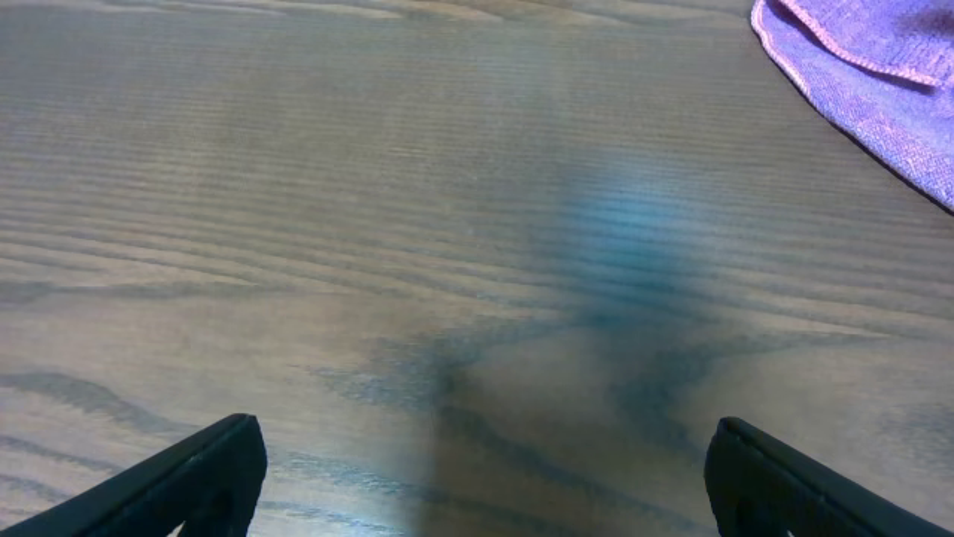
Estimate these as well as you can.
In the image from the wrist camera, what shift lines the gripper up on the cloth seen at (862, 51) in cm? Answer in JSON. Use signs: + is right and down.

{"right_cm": 19.6, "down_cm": -6.4}

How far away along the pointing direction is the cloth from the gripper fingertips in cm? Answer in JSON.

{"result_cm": 19.9}

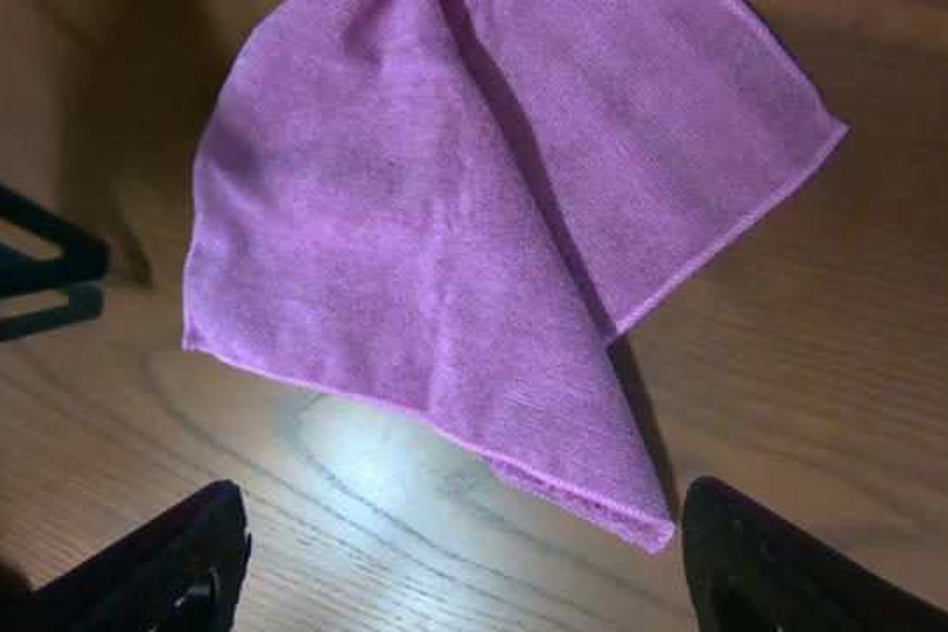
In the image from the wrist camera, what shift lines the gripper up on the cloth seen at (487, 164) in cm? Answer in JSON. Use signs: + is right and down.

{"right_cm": 1.2, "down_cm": -2.9}

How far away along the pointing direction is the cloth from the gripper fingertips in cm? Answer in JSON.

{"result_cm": 17.1}

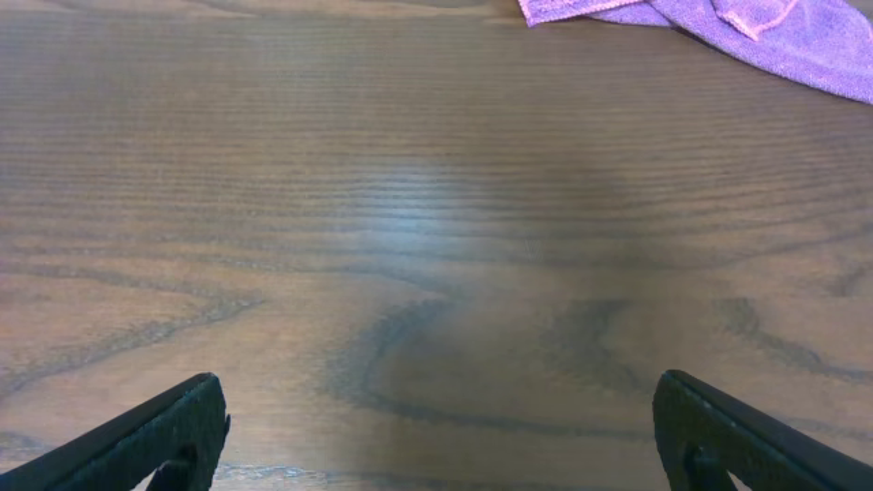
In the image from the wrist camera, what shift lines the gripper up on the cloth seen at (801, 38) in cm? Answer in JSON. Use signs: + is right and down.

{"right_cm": 22.3, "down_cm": -7.4}

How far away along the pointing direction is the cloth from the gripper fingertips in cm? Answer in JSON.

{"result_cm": 22.4}

